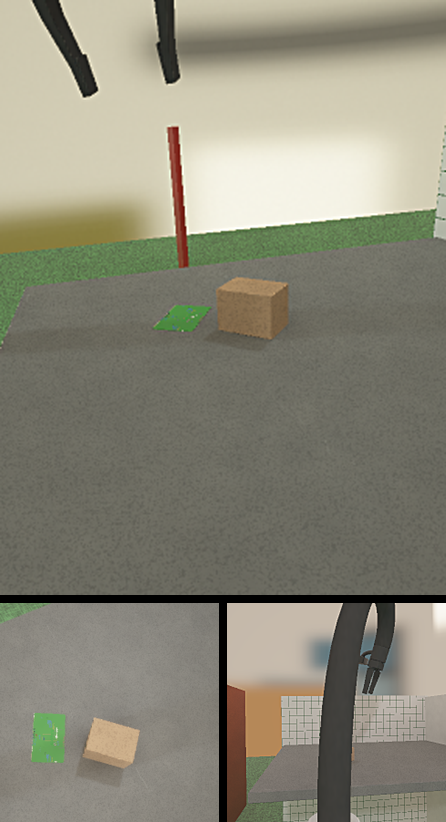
distance from the card at (48, 737) to the box at (111, 743) is roughly 11.2 cm
Of the spot at (89, 700) and the box at (111, 743), the one in front from the camera's view is the box at (111, 743).
The spot at (4, 694) sits 39.5 cm from the camera.
In terms of distance to the camera, between the card at (48, 737) and the spot at (129, 701) the larger belongs to the spot at (129, 701).
Measured from the camera, the spot at (20, 721) is 38.2 cm away.
The distance from the camera to the spot at (155, 703) is 44.6 cm.
